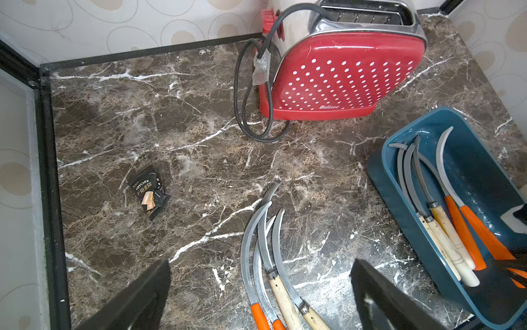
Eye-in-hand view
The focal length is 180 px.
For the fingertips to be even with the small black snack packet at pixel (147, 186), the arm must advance 0.216 m.
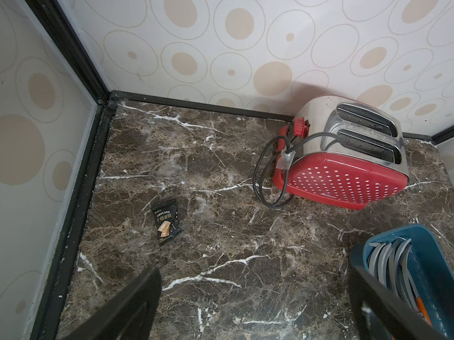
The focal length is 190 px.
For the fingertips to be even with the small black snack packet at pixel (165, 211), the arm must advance 0.261 m.
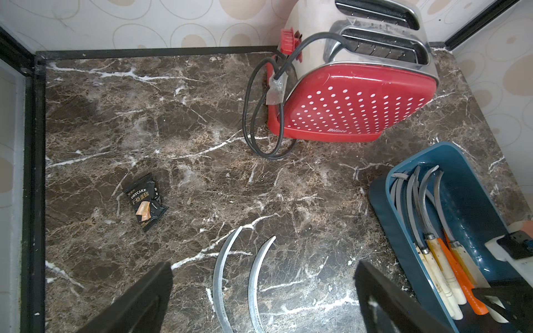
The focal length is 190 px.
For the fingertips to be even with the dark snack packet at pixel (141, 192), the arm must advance 0.200 m.
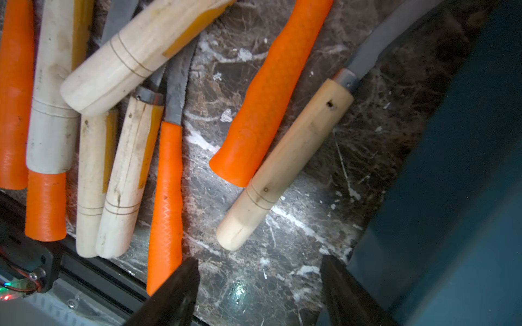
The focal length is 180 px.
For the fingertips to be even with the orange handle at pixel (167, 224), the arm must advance 0.049 m.
